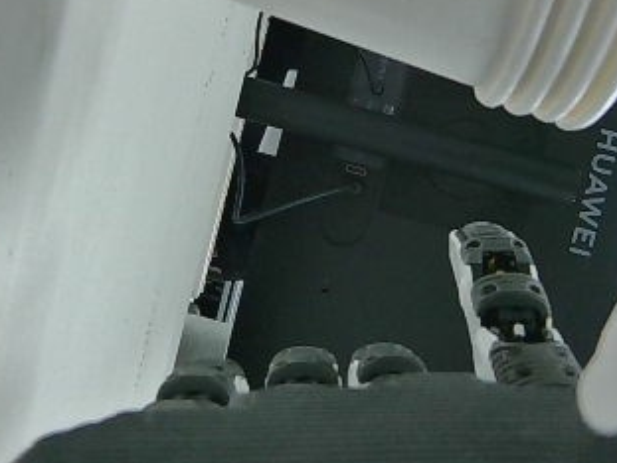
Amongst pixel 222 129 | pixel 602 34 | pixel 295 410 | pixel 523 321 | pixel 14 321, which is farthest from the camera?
pixel 222 129

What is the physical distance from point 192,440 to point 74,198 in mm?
205

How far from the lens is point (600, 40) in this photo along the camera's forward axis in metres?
0.160

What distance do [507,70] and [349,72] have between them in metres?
0.620

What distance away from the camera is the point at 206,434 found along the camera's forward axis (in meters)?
0.107

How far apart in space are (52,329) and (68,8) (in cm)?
12.0

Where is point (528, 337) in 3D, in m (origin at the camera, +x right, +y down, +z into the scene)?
(0.043, 0.021, 0.182)

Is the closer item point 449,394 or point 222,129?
point 449,394

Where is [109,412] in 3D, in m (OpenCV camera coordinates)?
(-0.097, 0.088, 0.458)

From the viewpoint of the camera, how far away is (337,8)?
17.0 centimetres

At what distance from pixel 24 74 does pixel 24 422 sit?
0.451ft

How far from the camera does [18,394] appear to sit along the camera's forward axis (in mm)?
297

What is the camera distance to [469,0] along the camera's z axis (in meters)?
0.160

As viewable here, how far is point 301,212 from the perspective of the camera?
79.6 centimetres

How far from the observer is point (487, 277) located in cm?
19.3

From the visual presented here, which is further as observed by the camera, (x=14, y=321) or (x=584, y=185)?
(x=584, y=185)

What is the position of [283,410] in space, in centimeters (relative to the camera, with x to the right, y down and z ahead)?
(-0.3, 2.1, 11.3)

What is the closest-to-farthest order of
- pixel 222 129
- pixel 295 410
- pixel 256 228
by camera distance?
pixel 295 410 < pixel 222 129 < pixel 256 228

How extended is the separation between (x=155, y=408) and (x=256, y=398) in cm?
1.9

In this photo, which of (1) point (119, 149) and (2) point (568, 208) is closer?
(1) point (119, 149)

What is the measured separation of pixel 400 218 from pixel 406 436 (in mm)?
679

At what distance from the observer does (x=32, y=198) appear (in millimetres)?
257

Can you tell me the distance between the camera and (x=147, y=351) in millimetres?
521
